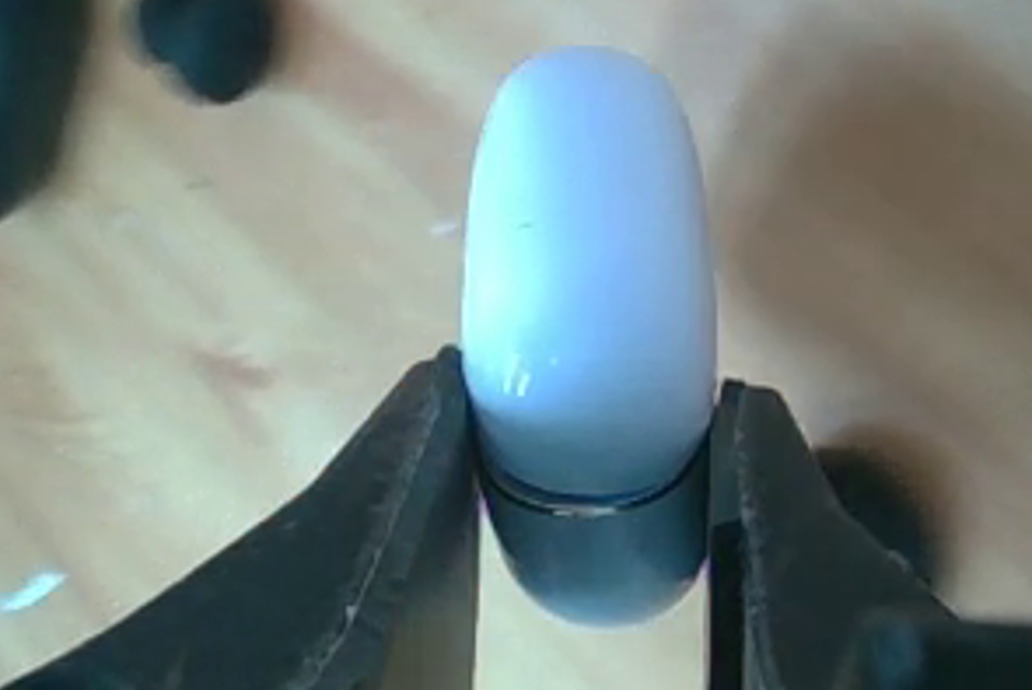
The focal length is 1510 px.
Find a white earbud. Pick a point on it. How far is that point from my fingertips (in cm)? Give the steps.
Where the fingertips would meet: pixel (575, 415), depth ≈ 14.9 cm
White earbud: pixel (592, 380), depth ≈ 12.7 cm
Ahead = object depth − fingertip depth = 12.7 − 14.9 = -2.2 cm
Right of the fingertips ≈ 0.2 cm
Down from the fingertips ≈ -0.6 cm
Total distance = √(ahead² + right² + down²) = √((-2.2)² + 0.2² + (-0.6)²) = 2.3 cm
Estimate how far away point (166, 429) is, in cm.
27.1
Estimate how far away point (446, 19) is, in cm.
20.8
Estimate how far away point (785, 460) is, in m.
0.116
